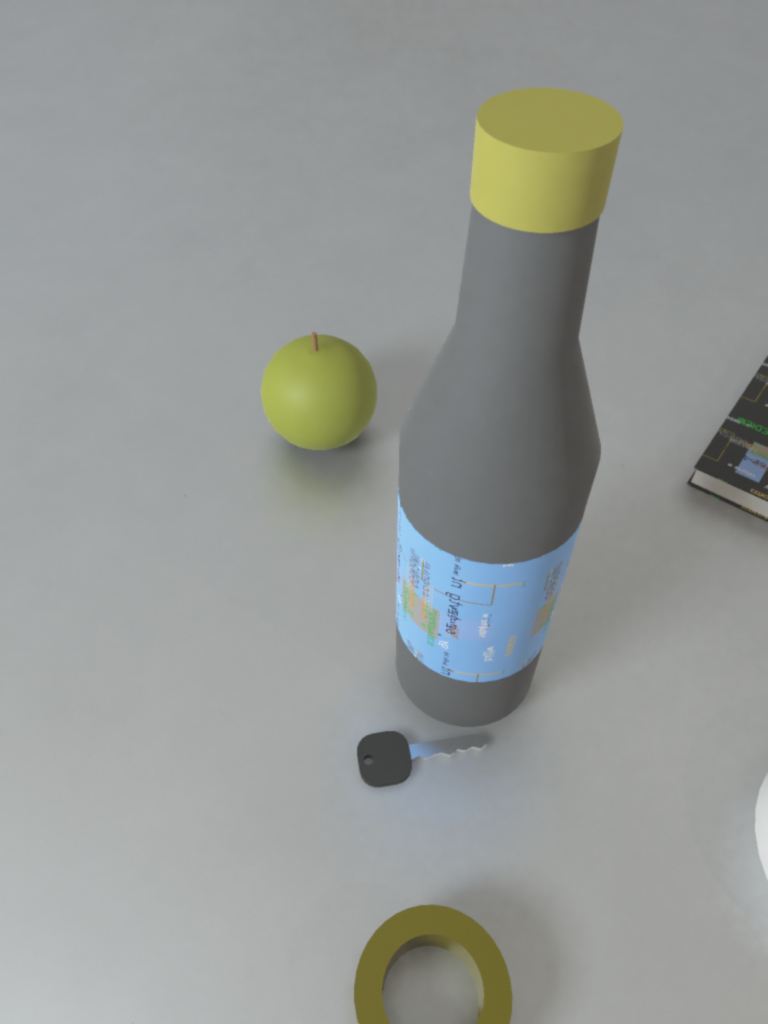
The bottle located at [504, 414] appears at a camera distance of 198 mm.
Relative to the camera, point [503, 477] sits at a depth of 207 mm.
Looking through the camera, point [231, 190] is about 597 mm away.
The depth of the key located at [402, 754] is 308 mm.
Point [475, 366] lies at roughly 195 mm from the camera.
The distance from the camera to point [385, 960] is 249 mm.
